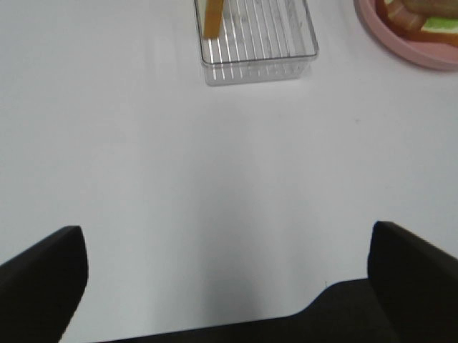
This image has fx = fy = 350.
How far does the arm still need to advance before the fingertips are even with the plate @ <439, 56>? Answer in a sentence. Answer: Ignoring sideways offset, the plate @ <439, 56> is ahead of the fingertips along the approach axis by 34.1 cm.
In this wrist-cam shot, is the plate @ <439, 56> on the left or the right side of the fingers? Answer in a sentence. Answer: For alignment with the plate @ <439, 56>, the direction of travel is right.
